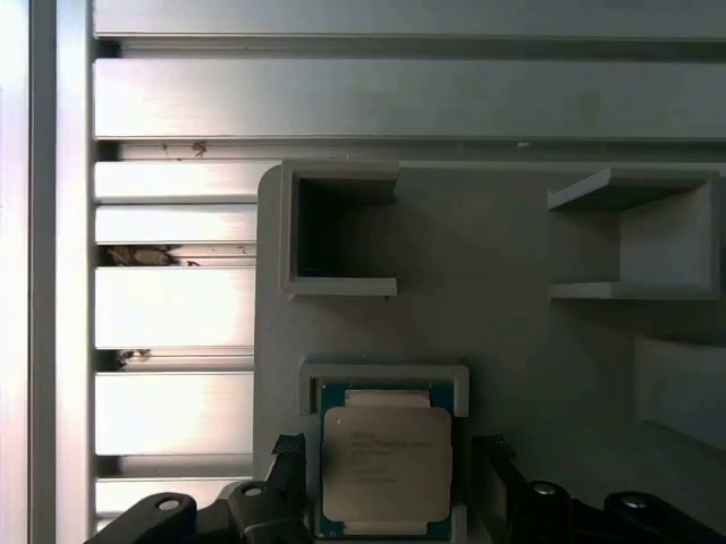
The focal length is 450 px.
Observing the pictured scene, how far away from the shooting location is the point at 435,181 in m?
0.165

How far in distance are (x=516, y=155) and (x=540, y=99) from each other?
24mm

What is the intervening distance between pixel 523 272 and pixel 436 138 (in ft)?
0.199

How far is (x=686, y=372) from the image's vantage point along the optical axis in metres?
0.143

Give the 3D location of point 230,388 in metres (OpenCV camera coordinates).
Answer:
(-0.050, 0.042, 0.169)

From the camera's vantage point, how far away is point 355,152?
0.172m

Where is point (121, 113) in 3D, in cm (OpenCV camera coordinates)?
(-9.2, -6.2, 16.9)

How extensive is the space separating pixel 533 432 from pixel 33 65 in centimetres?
23.3

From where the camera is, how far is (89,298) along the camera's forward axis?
168 millimetres

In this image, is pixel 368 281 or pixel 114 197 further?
pixel 114 197

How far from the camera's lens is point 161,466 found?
6.67 inches

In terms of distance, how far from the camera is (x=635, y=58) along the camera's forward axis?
0.576 ft

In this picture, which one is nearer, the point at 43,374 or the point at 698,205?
the point at 698,205

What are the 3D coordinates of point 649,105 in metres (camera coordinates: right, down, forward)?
(0.113, -0.067, 0.174)

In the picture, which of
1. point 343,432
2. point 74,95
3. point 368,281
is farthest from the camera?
point 74,95

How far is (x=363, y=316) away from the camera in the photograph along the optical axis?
0.536 feet

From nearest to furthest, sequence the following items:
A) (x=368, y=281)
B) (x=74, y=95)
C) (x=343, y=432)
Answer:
(x=368, y=281), (x=343, y=432), (x=74, y=95)

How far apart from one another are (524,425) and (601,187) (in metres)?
0.088

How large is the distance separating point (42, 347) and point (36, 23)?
12.3 centimetres

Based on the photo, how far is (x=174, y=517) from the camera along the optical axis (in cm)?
9.3

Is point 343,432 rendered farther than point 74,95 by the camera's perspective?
No

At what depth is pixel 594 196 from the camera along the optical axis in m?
0.143

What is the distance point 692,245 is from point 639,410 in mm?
68
